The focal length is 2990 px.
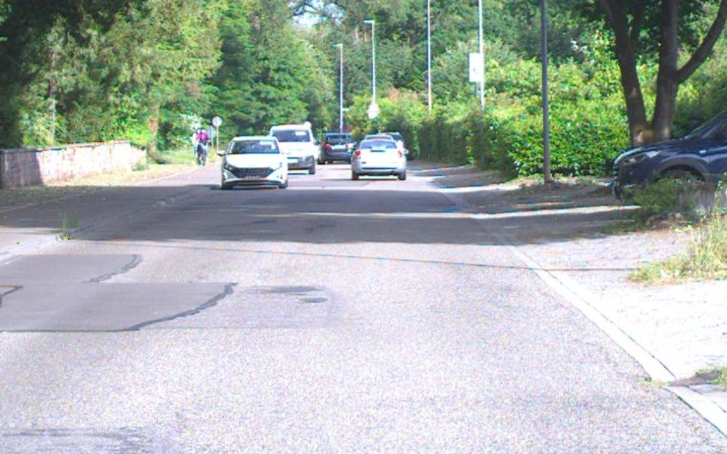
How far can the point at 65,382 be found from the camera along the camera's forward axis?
695 inches

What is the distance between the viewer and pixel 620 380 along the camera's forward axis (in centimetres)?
1776

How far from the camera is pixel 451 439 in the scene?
47.0 feet

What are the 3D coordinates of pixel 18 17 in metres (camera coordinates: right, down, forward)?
(-7.79, -4.71, 67.63)

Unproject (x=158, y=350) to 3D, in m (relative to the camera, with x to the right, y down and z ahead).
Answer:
(-1.36, 0.81, 19.90)

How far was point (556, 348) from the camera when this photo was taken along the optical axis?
19.9 meters

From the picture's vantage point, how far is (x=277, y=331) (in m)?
21.7

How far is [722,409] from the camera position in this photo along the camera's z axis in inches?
624

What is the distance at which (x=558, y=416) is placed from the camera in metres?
15.5

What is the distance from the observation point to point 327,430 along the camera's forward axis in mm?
14782

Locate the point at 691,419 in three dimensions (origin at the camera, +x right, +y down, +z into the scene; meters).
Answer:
(1.67, 0.98, 15.25)

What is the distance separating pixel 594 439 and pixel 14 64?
60286mm

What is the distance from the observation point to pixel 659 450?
13838 mm
